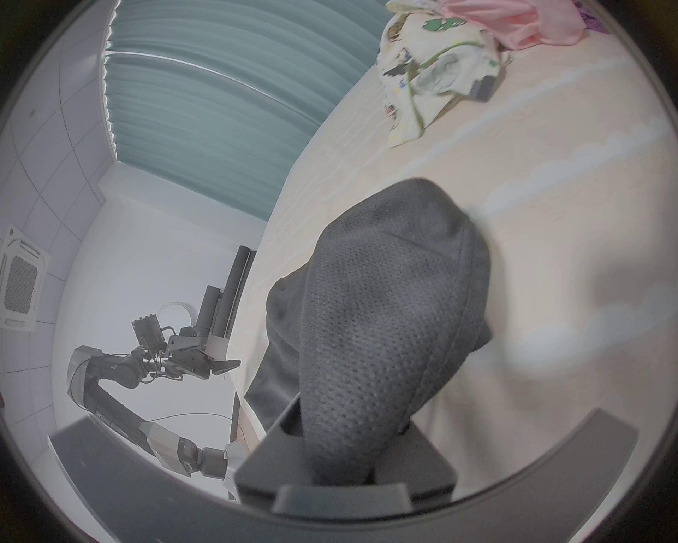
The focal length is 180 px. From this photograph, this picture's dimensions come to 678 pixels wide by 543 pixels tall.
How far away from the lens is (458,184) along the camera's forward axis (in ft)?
0.34

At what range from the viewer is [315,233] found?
0.29 m

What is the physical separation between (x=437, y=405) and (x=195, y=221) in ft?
9.07

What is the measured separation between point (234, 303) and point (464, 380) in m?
2.47

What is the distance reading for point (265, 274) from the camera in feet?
1.77

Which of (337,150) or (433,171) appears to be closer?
(433,171)

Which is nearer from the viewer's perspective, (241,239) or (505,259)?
(505,259)

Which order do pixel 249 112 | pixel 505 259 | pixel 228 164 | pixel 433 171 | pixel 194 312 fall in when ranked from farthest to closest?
pixel 194 312 → pixel 228 164 → pixel 249 112 → pixel 433 171 → pixel 505 259

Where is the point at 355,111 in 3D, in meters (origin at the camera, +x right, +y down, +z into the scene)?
(0.047, -0.438, 0.402)

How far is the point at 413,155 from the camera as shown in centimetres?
15.0

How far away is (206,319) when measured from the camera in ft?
6.35

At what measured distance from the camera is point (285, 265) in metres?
0.38

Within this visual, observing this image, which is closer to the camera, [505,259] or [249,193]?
[505,259]

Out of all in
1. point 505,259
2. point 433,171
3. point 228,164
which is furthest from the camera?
point 228,164

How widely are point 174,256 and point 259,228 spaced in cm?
122.7

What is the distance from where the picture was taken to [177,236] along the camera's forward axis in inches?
74.33

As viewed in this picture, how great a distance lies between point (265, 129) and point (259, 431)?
6.327ft

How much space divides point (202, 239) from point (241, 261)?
62.7cm

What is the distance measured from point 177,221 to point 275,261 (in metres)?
2.46

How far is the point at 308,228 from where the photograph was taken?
1.090 feet

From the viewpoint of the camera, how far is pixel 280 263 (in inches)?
16.26

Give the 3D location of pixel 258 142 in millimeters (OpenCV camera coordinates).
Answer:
(-755, -1219, 1418)

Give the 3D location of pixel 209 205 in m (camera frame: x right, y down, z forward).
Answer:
(-1.740, -0.897, 2.084)
